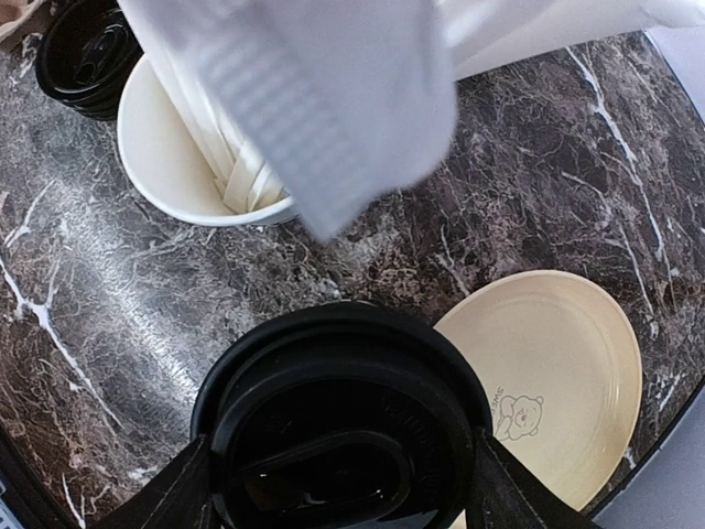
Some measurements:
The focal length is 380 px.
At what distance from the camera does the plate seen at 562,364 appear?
8.6in

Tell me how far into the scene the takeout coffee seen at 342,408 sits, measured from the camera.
3.4in

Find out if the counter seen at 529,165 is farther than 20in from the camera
No

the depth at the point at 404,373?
3.3in

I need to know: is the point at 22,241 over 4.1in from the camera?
Yes

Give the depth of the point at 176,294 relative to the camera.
8.7in

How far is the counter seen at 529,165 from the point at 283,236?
6.9in

